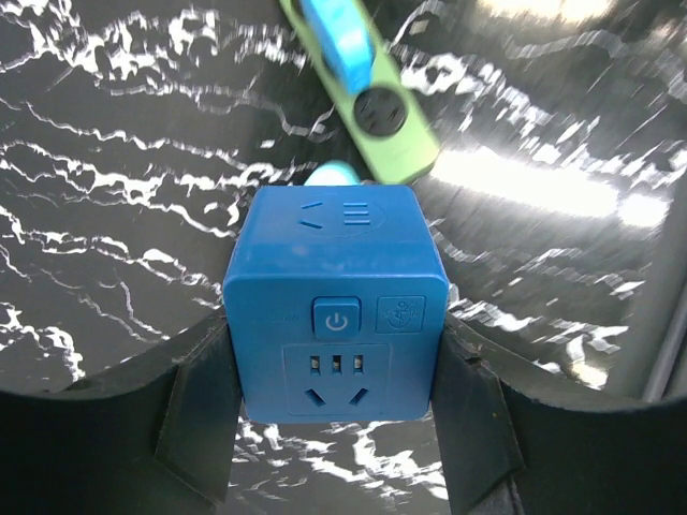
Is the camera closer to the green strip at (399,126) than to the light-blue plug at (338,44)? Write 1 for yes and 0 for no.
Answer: 0
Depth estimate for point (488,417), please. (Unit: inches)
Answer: It's 3 inches away.
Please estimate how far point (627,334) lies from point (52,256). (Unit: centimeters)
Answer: That's roughly 47 centimeters.
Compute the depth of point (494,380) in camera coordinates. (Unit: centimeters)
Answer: The camera is 8 centimeters from point (494,380).
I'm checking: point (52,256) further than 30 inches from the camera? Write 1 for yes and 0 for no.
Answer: 0
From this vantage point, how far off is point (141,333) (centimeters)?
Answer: It's about 36 centimeters away.
